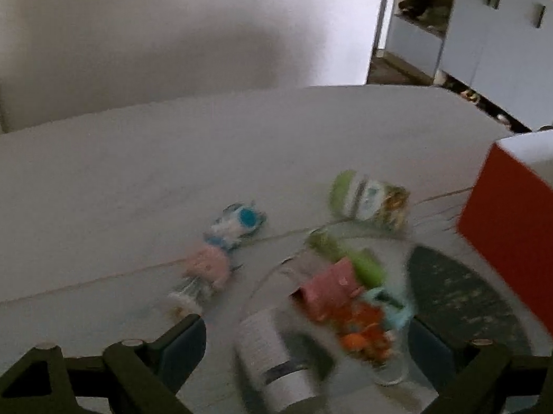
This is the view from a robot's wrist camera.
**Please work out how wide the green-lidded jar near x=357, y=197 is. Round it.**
4 centimetres

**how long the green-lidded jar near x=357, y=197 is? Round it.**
7 centimetres

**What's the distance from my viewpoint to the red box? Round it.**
28 centimetres

